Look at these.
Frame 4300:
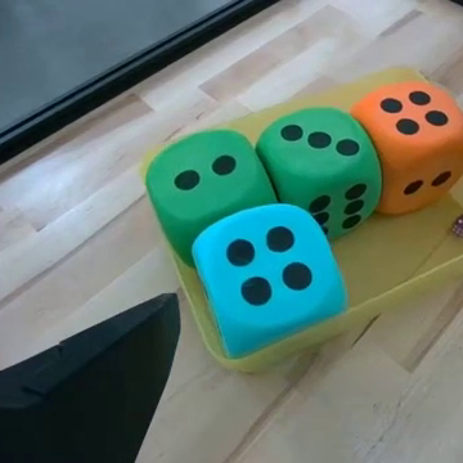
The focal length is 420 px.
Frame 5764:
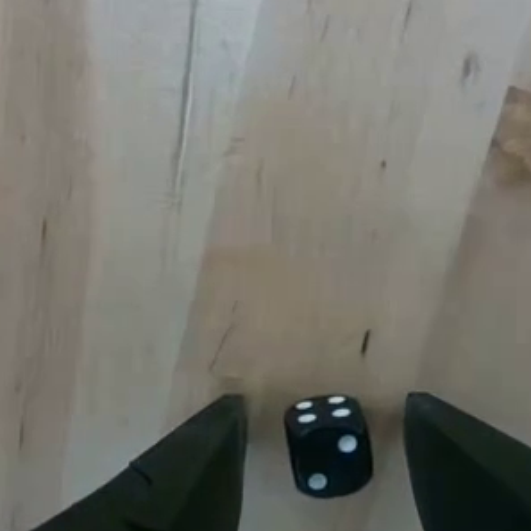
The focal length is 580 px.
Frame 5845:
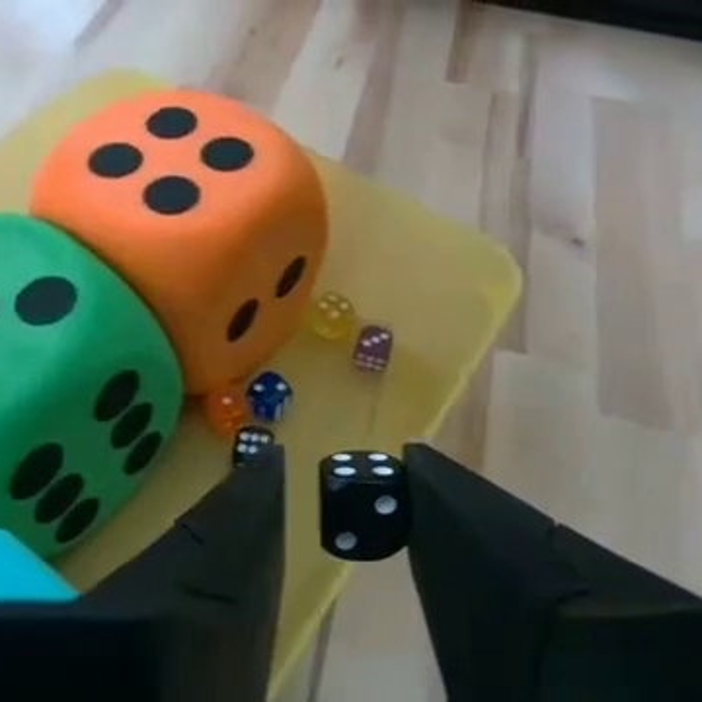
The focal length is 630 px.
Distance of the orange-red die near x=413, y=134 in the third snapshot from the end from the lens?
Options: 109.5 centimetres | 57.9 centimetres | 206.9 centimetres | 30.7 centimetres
30.7 centimetres
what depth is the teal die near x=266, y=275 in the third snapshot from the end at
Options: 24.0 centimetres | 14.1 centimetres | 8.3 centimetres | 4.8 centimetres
24.0 centimetres
